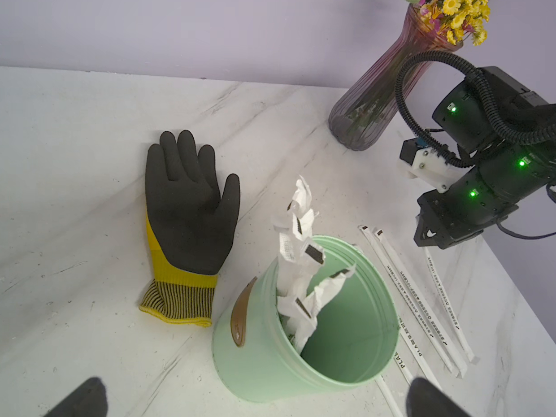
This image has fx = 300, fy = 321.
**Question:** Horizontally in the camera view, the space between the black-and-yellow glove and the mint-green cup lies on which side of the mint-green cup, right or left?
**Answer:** Left

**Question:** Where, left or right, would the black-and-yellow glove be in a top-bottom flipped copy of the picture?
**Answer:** Left

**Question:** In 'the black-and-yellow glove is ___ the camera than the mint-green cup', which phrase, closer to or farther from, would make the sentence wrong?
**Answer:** Closer to

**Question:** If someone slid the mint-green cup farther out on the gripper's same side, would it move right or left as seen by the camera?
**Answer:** Right

